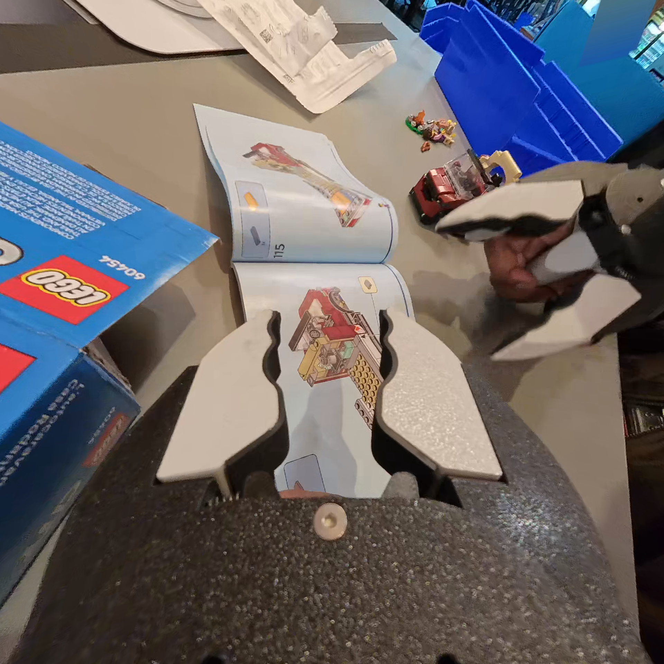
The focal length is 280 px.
### Quick one: depth of the surface at (206, 125) in cm?
23.3 centimetres

### Less than 54 centimetres between the lens and the surface at (627, 401)? Yes or no?
yes

### Say which is nearer to the lens: the surface at (591, 465) or the surface at (271, 394).
the surface at (271, 394)

### Depth reading at the surface at (660, 135) in cm?
75.2 centimetres

### Estimate the true distance between the surface at (206, 125) and the surface at (627, 401). Use cm.
50.4 centimetres

